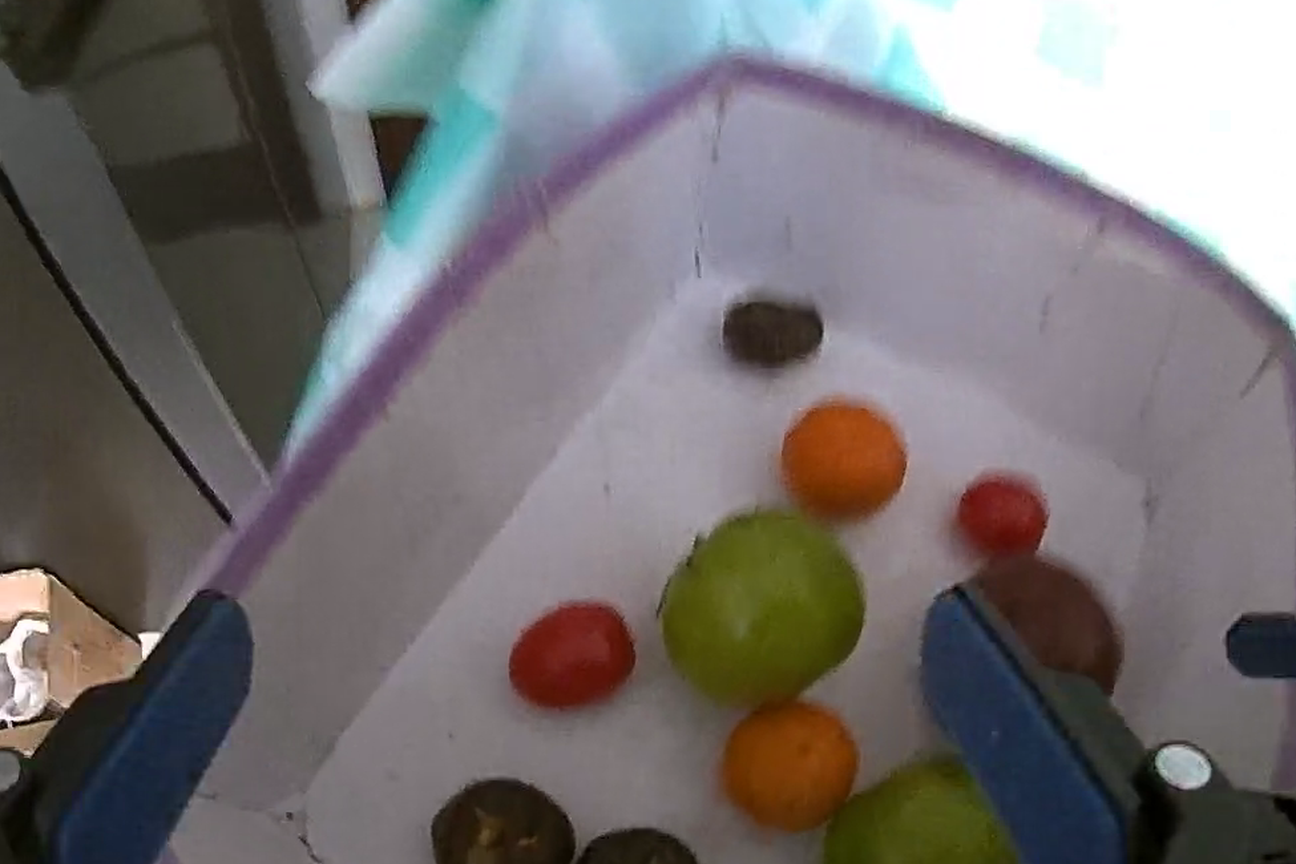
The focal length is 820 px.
### Which sits closer to the frame's left border: the green fruit seen at (766, 606) or the dark brown round fruit seen at (500, 840)? Answer in JSON.
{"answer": "the dark brown round fruit"}

### If motion from the dark brown round fruit seen at (500, 840)'s position to the green fruit seen at (766, 606)'s position continued one more equal step, would it end up to the left or right of the green fruit seen at (766, 606)? Answer in JSON.
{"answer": "right"}

